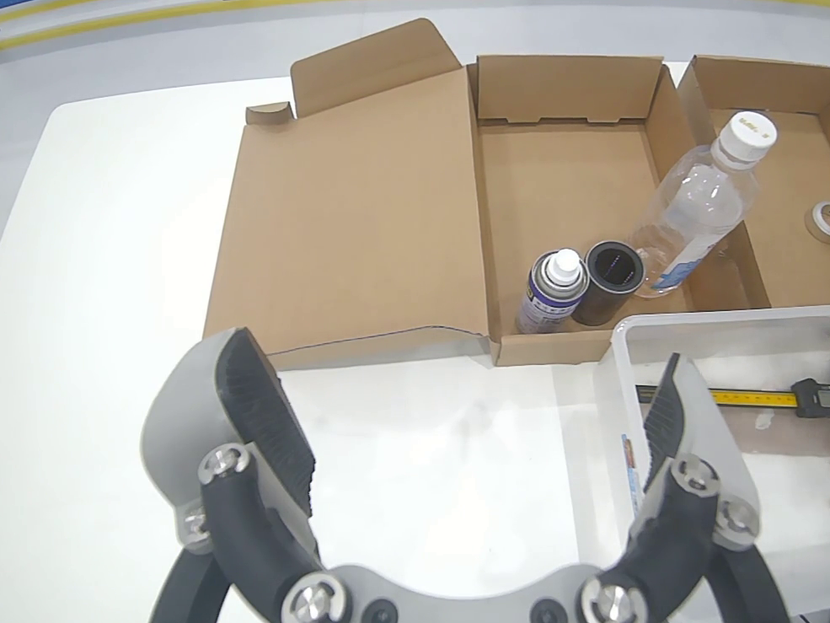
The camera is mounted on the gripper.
Prompt: With a gradient filter shading the upper part of the frame, which of the white cap at pixel x=747, y=138 or the black cylinder at pixel x=616, y=268 receives heavier shading?
Response: The white cap

Prompt: Asked to hand over the right-hand one of the two as seen in the picture, which would you give, the white cap at pixel x=747, y=138 or the spray can at pixel x=559, y=274?
Response: The white cap

Prompt: Which side of the black cylinder at pixel x=616, y=268, right or left from the camera's view, is nearer to the white cap at pixel x=747, y=138 for a hand to reach in?
Response: Right

